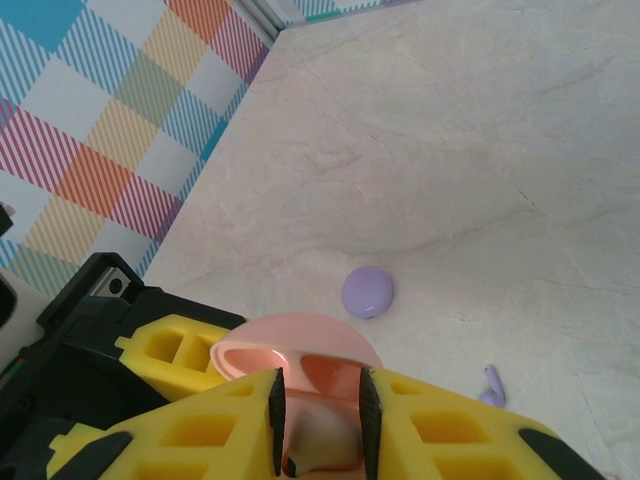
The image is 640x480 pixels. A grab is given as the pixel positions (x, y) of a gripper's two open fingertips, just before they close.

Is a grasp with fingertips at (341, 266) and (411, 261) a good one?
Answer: No

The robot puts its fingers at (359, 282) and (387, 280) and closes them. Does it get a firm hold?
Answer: No

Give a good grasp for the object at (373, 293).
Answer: [[350, 327], [391, 263]]

